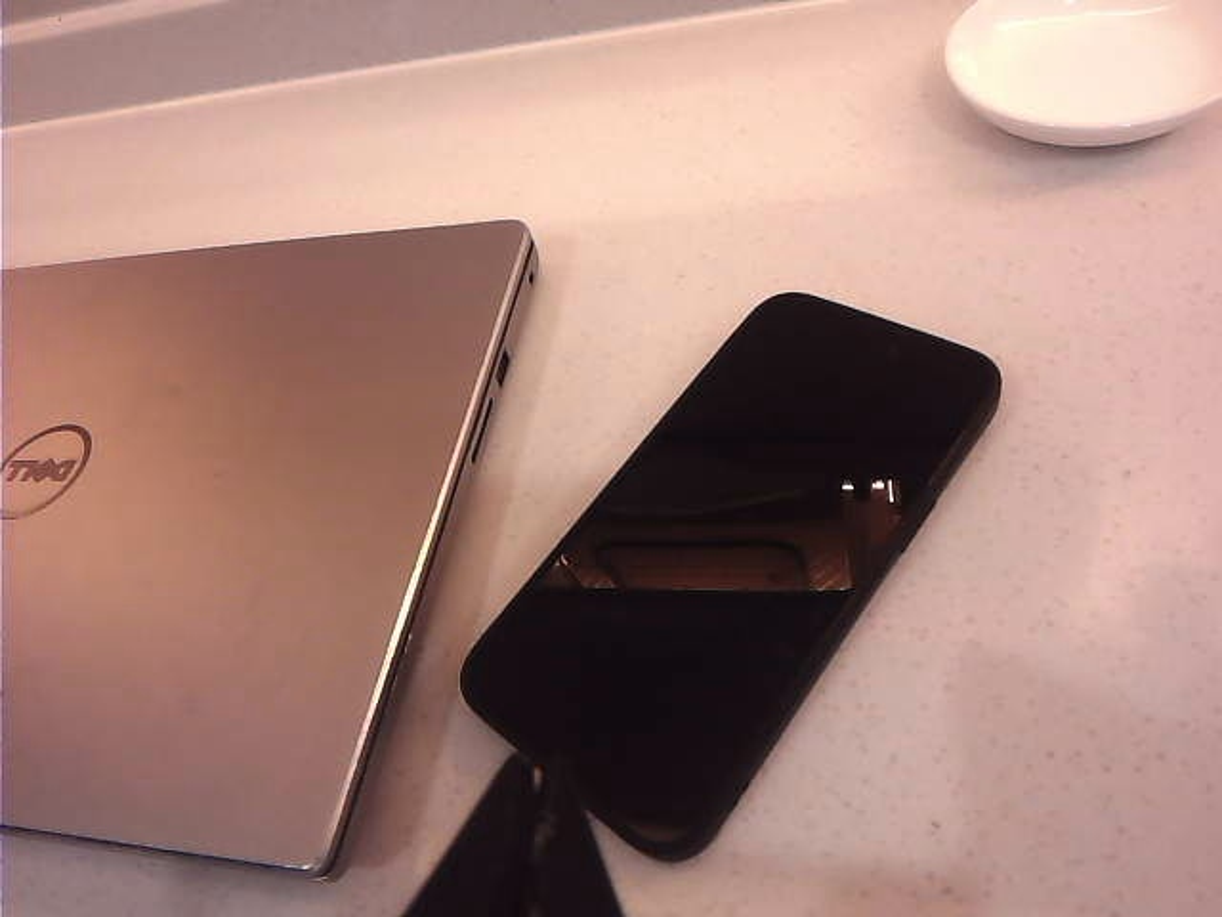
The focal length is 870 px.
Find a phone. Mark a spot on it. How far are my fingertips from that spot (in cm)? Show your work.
Where the fingertips would meet: at (540, 794), depth ≈ 9.6 cm
Phone: at (669, 639), depth ≈ 22.5 cm
Forward = object depth − fingertip depth = 22.5 − 9.6 = 12.9 cm
Right of the fingertips ≈ 2.1 cm
Down from the fingertips ≈ 1.0 cm
Total distance = √(forward² + right² + down²) = √(12.9² + 2.1² + 1.0²) = 13.1 cm
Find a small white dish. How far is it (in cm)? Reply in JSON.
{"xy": [1062, 71], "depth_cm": 32.4}
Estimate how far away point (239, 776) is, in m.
0.22
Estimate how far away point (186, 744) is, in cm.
22.9
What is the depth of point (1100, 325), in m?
0.26
